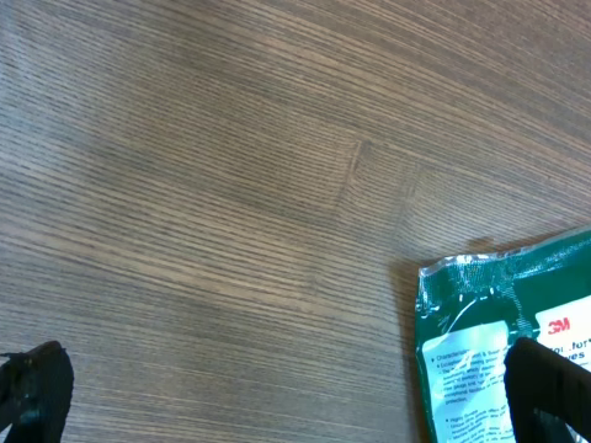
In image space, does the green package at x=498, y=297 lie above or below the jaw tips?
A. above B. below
A.
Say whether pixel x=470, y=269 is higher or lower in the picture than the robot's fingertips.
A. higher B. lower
A.
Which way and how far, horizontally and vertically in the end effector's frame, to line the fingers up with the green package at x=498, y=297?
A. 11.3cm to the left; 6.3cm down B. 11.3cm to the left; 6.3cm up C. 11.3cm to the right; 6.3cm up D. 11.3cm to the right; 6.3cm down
D.
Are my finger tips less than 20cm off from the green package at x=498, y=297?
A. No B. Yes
B.
